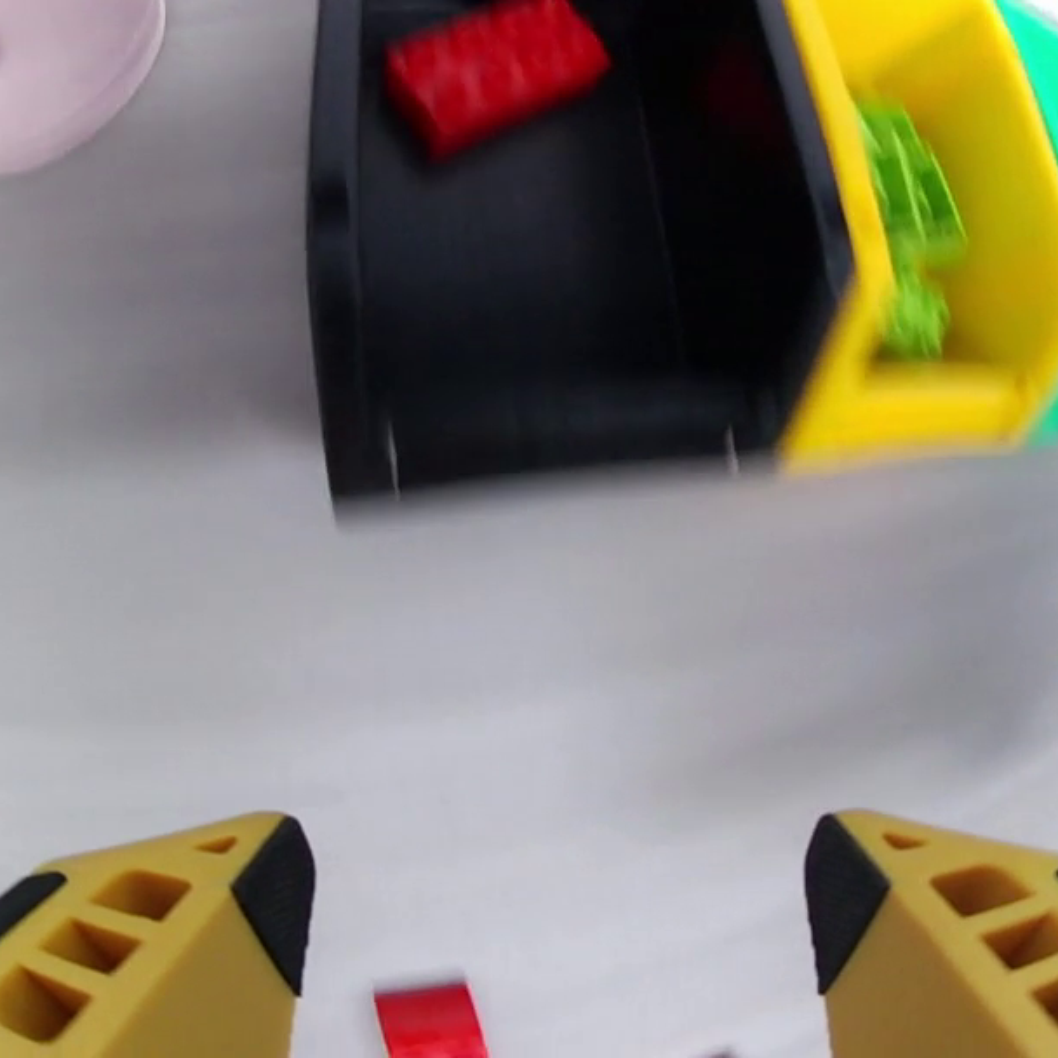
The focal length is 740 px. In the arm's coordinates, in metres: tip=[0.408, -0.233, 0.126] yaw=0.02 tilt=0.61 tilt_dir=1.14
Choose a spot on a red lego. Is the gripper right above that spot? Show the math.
Red lego: pixel (428, 1022)
Spot straight below the gripper: (418, 713)
Error right in the image ~ -0.003 m
Error up in the image ~ -0.103 m
Image right, in the arm's axes = (cos(yaw), sin(yaw)) = (cos(0.02), sin(0.02)) = (1.000, 0.020)
Image up, in the arm's axes = (-sin(yaw), cos(yaw)) = (-0.020, 1.000)
Move = error right * image right + error up * image up = -0.003 * (1.000, 0.020) + (-0.103) * (-0.020, 1.000) = (-0.001, -0.103) m
Goal = tip + move = (0.408, -0.233) + (-0.001, -0.103) = (0.407, -0.336) m
Length of the move = sqrt((-0.001)**2 + (-0.103)**2) = 0.103 m
Lined up (within 0.02 m)? 0.103 >= 0.02, so no
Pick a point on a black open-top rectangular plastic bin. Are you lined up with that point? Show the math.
Black open-top rectangular plastic bin: pixel (611, 284)
Spot straight below the gripper: (418, 713)
Error right in the image ~ 0.055 m
Error up in the image ~ 0.127 m
Image right, in the arm's axes = (cos(yaw), sin(yaw)) = (cos(0.02), sin(0.02)) = (1.000, 0.020)
Image up, in the arm's axes = (-sin(yaw), cos(yaw)) = (-0.020, 1.000)
Move = error right * image right + error up * image up = 0.055 * (1.000, 0.020) + 0.127 * (-0.020, 1.000) = (0.052, 0.128) m
Goal = tip + move = (0.408, -0.233) + (0.052, 0.128) = (0.460, -0.105) m
Length of the move = sqrt(0.052**2 + 0.128**2) = 0.138 m
Lined up (within 0.02 m)? 0.138 >= 0.02, so no
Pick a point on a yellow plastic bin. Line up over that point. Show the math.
Yellow plastic bin: pixel (931, 56)
Spot straight below the gripper: (418, 713)
Error right in the image ~ 0.181 m
Error up in the image ~ 0.240 m
Image right, in the arm's axes = (cos(yaw), sin(yaw)) = (cos(0.02), sin(0.02)) = (1.000, 0.020)
Image up, in the arm's axes = (-sin(yaw), cos(yaw)) = (-0.020, 1.000)
Move = error right * image right + error up * image up = 0.181 * (1.000, 0.020) + 0.240 * (-0.020, 1.000) = (0.176, 0.244) m
Goal = tip + move = (0.408, -0.233) + (0.176, 0.244) = (0.584, 0.011) m
Length of the move = sqrt(0.176**2 + 0.244**2) = 0.301 m
Lined up before moving (within 0.02 m)? 0.301 >= 0.02, so no
